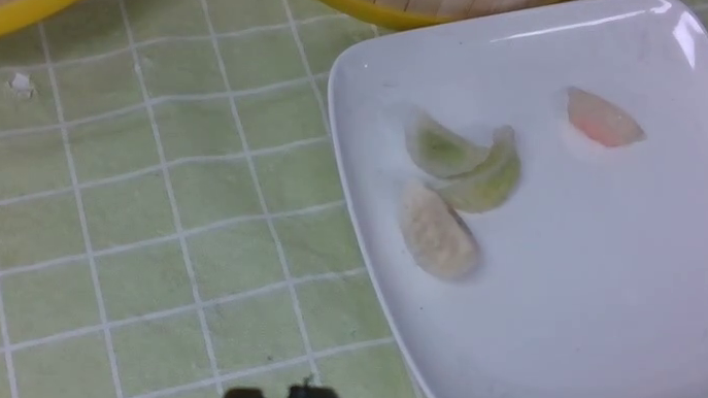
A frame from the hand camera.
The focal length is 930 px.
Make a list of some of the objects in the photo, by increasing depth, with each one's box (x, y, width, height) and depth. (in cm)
1. white dumpling: [399, 179, 80, 101]; 47.8 cm
2. green dumpling: [436, 126, 85, 87]; 49.5 cm
3. green dumpling: [406, 109, 82, 69]; 50.3 cm
4. pink shrimp dumpling: [568, 87, 78, 60]; 51.9 cm

